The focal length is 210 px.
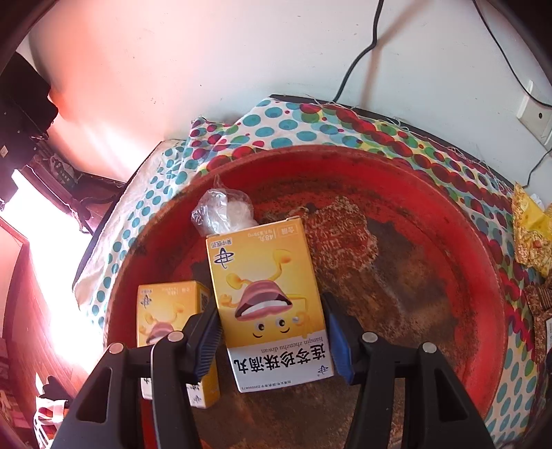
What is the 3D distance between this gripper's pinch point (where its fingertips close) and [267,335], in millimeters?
40

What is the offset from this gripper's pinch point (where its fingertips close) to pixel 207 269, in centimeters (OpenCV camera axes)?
(-5.3, -0.9, 3.8)

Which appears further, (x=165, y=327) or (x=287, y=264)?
(x=165, y=327)

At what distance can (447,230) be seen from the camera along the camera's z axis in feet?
0.478

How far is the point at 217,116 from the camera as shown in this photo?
1.293 feet

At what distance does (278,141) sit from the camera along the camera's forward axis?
0.232 m

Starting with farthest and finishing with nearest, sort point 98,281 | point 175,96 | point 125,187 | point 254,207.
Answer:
point 125,187
point 175,96
point 98,281
point 254,207

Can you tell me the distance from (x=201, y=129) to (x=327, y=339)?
0.392 m

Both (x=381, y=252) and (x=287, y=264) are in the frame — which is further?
(x=381, y=252)

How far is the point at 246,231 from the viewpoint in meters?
0.105

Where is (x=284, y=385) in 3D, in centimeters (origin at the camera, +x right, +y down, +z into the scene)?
(0.6, 7.2, 8.5)

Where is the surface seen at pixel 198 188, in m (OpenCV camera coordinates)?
(-0.059, -0.040, 0.160)

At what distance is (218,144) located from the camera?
245 mm

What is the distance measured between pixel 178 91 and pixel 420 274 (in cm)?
53.1

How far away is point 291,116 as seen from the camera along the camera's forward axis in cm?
25.4

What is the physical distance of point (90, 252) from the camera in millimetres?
367

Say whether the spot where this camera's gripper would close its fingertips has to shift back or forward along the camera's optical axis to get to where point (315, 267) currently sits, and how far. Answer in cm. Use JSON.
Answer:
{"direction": "forward", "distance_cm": 3.2}

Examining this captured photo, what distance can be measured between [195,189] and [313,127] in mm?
175

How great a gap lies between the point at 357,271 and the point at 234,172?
12.8 cm

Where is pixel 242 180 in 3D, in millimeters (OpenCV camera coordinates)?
(-26, -49, 174)

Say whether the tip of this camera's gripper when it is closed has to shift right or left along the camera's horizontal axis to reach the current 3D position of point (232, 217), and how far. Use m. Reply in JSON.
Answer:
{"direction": "left", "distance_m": 0.028}

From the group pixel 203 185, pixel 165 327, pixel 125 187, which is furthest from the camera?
pixel 125 187

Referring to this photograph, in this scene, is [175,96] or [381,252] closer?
[381,252]

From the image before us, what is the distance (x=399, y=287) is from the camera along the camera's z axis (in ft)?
0.481

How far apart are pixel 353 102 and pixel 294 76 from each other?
10.2cm

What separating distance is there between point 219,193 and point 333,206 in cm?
10.0

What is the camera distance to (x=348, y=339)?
7.0cm
